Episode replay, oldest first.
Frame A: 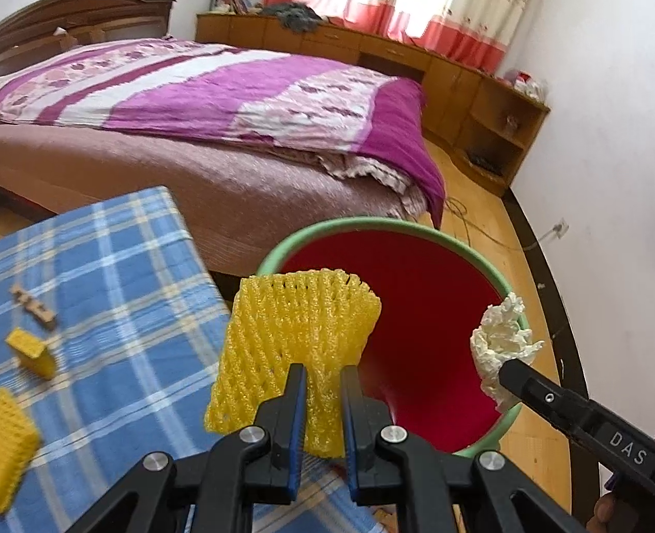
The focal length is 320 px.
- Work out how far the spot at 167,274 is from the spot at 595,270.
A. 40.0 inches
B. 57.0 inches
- B.
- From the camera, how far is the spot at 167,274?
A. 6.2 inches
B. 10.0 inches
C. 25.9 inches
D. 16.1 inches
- B.
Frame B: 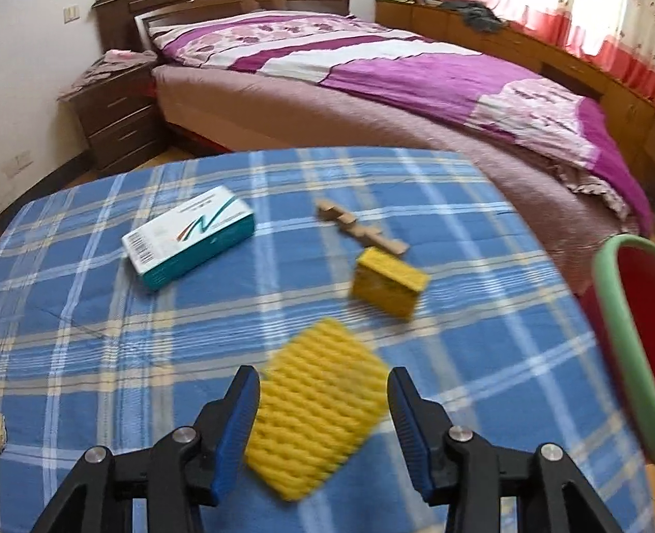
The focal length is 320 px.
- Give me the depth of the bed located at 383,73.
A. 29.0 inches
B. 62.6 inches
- A.
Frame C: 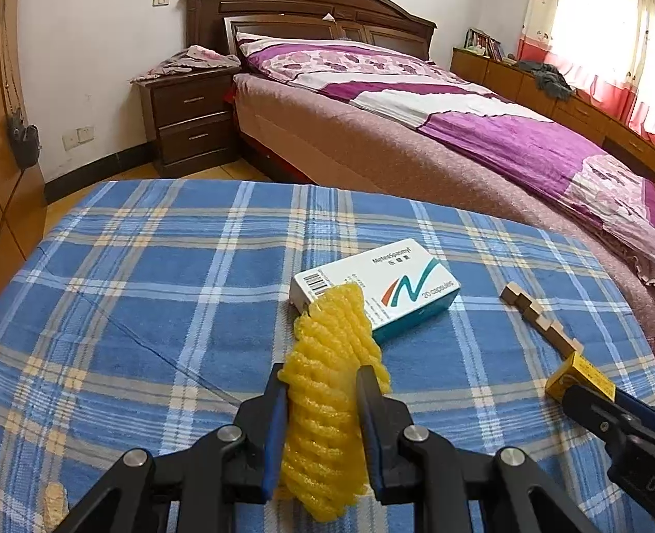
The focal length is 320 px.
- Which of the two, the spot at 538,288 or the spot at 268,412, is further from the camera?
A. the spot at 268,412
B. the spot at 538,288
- B.
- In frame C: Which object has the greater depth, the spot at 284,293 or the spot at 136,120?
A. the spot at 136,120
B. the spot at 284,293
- A.
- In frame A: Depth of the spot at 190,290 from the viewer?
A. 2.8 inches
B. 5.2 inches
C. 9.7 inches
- C.
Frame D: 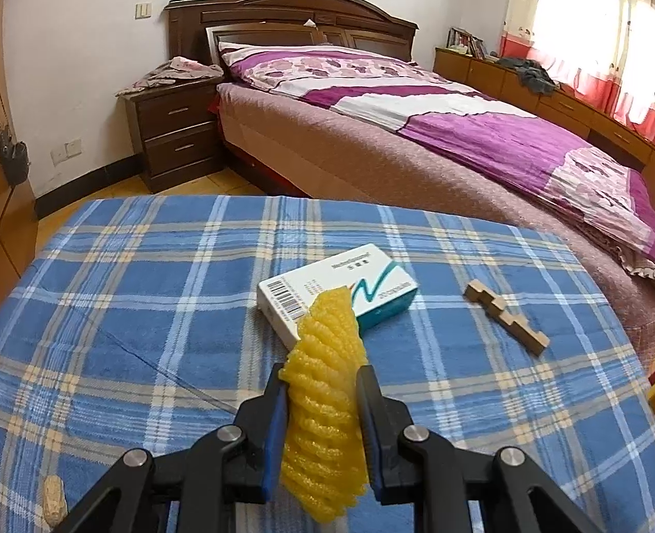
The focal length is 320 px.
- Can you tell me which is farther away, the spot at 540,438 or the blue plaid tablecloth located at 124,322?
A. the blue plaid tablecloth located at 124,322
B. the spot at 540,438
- A.
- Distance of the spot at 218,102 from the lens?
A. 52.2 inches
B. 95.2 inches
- A.
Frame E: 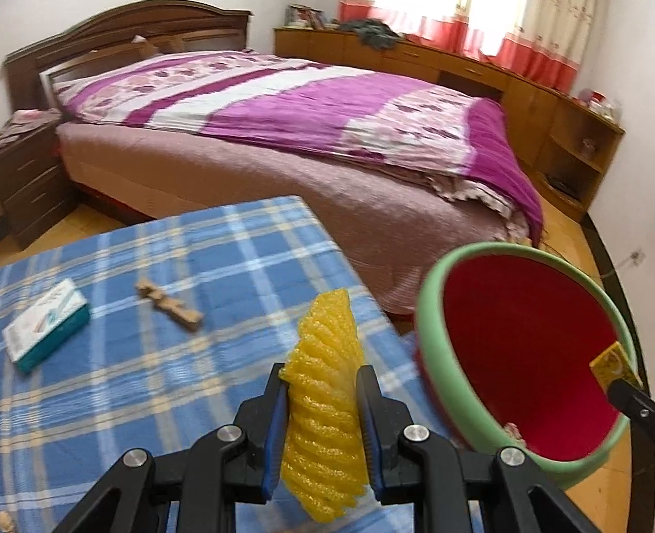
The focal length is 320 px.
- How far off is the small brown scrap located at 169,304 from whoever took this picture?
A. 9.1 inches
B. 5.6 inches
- A.
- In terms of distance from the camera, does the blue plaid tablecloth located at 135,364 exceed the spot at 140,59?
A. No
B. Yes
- A.
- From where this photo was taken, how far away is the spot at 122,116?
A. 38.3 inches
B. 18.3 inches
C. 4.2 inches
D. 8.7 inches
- A.
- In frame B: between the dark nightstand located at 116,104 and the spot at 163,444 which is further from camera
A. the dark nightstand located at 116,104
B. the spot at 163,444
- A.
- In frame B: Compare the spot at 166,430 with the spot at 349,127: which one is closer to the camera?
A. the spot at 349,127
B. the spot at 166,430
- B.
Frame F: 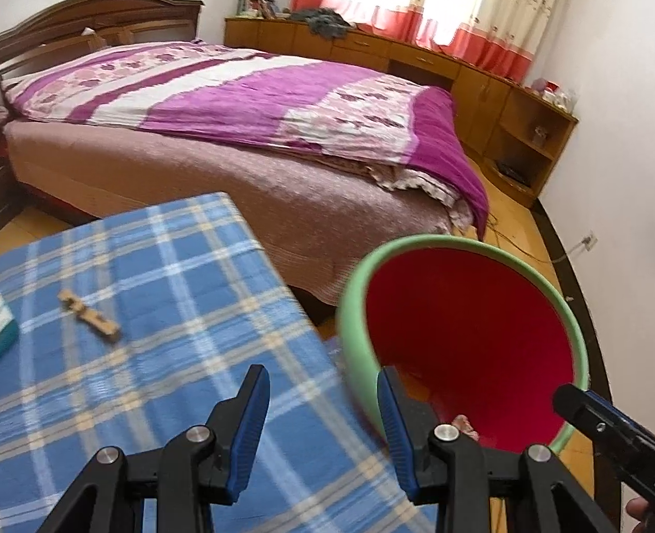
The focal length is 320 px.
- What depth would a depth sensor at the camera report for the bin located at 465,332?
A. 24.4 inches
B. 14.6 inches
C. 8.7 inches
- B.
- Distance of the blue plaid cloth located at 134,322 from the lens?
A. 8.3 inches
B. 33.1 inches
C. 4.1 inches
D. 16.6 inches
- A.
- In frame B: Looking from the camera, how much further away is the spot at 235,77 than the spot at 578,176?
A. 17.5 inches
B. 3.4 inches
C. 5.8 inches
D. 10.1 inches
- A.
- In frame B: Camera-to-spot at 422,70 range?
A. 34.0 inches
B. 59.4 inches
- A.
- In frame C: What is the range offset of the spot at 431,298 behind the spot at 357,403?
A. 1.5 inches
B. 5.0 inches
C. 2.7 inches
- C.
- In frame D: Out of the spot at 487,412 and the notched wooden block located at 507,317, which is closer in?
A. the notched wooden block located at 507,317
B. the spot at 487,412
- B.
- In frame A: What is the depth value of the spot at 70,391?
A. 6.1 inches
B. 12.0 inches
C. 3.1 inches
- A.
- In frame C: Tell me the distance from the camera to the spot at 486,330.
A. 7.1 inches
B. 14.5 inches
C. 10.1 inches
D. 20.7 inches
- A.
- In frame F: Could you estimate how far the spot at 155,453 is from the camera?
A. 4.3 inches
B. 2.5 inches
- B.
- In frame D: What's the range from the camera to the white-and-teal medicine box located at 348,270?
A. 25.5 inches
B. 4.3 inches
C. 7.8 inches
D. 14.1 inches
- C.
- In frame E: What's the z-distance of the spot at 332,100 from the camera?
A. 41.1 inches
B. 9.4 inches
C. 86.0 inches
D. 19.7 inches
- A.
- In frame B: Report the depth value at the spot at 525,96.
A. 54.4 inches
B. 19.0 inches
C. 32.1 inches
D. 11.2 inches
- C.
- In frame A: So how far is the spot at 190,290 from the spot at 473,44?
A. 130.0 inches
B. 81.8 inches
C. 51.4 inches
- A.
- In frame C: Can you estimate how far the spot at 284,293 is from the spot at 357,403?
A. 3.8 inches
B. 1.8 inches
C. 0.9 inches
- A.
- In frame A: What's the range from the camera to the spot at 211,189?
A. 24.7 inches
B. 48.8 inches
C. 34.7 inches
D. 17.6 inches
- A.
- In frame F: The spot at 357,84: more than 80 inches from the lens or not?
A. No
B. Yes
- A.
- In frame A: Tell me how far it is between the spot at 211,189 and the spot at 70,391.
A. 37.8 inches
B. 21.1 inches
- B.
